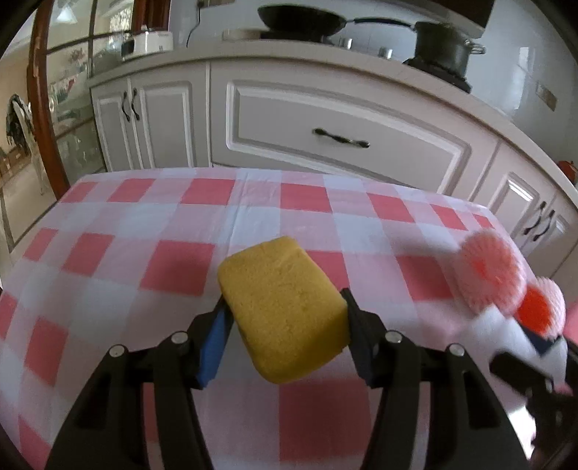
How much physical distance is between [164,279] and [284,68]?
19.38 inches

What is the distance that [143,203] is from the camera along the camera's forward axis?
0.23m

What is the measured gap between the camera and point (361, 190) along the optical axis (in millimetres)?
297

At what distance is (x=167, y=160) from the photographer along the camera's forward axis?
2.355 ft

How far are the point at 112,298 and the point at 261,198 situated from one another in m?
0.19

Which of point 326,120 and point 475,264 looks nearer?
point 475,264

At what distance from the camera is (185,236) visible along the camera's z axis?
19.7cm

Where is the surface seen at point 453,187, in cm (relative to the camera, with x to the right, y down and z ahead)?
(40.9, -12.0, 44.7)

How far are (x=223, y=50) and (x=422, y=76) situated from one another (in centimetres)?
45.0

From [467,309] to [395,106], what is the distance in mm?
419

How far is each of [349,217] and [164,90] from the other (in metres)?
0.69

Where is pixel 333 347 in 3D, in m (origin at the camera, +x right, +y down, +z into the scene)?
(0.020, 0.050, 0.091)

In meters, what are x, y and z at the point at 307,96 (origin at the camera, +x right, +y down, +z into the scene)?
(0.042, -0.316, 0.448)

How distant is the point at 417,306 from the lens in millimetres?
168

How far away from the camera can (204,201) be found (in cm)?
23.9

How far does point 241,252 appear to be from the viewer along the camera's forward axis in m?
0.11

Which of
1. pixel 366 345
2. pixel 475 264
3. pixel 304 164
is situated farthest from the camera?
pixel 304 164

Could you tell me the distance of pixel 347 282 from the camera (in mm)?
182

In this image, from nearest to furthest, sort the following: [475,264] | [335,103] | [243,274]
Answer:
1. [243,274]
2. [475,264]
3. [335,103]

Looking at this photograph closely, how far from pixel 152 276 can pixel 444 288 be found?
0.27 m

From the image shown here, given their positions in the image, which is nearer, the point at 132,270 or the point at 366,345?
the point at 366,345

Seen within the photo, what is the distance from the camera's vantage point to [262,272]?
105 mm

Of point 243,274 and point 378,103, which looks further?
point 378,103
